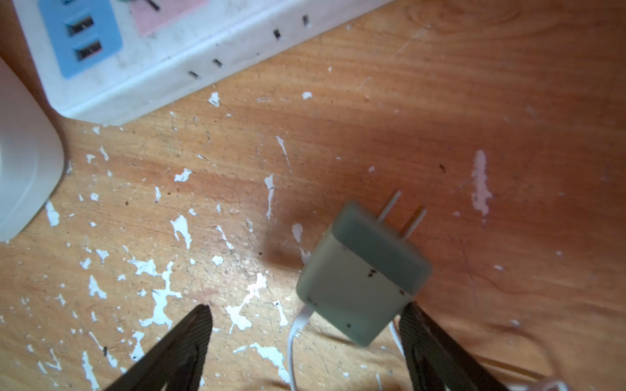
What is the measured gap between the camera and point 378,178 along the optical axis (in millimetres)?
110

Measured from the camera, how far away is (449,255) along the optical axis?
108mm

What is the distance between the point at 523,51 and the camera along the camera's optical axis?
0.094 m

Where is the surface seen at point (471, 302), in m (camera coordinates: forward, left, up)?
(0.109, -0.083, -0.053)

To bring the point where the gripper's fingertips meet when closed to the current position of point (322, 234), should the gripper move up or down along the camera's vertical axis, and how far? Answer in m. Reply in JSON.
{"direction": "up", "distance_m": 0.027}

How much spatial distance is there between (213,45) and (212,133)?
4.5 cm

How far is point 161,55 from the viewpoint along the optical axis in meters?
0.089

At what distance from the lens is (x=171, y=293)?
138mm

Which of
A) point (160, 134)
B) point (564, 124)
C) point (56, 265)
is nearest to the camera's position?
point (564, 124)

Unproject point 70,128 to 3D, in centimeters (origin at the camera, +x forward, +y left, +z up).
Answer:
(13.6, 14.6, 3.5)

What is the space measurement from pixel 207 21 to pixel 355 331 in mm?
132

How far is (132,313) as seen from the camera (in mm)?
145

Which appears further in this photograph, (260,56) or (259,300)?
(259,300)

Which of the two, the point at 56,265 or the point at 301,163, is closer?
the point at 301,163

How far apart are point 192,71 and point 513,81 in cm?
14.2

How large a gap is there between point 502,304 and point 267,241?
121mm

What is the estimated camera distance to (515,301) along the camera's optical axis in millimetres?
106

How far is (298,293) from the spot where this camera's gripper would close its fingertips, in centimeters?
0.8

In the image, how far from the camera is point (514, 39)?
9.4cm

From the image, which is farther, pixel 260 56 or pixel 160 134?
pixel 160 134

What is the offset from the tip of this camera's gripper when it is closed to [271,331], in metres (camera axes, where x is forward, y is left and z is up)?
(0.035, 0.019, -0.028)

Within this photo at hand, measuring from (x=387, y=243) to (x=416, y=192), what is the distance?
3.5 centimetres

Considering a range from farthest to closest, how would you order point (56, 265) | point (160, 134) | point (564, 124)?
1. point (56, 265)
2. point (160, 134)
3. point (564, 124)

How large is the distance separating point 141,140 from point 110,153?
0.023 metres

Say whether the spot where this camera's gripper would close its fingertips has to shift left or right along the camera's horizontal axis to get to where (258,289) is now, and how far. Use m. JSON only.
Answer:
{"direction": "left", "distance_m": 0.027}

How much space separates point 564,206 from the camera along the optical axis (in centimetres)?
9.8

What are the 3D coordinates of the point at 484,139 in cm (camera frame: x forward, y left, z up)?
(10.0, -8.2, 2.1)
